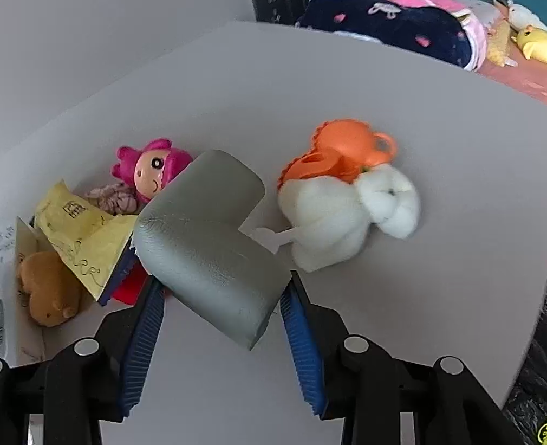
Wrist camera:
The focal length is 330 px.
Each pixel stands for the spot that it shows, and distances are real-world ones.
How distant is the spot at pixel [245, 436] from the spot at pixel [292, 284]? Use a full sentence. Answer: Between the spot at pixel [292, 284] and the spot at pixel [245, 436], the distance is 7.4 cm.
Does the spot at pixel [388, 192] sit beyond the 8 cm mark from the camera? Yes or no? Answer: yes
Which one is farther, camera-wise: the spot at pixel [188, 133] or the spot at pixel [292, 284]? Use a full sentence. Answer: Of the spot at pixel [188, 133] and the spot at pixel [292, 284], the one farther from the camera is the spot at pixel [188, 133].
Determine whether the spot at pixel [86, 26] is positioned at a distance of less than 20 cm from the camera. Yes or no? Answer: no
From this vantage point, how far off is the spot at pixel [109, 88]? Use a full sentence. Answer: In this image, the depth of the spot at pixel [109, 88] is roughly 36.7 cm.
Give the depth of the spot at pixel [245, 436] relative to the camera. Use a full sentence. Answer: The photo places the spot at pixel [245, 436] at a depth of 12.3 cm.
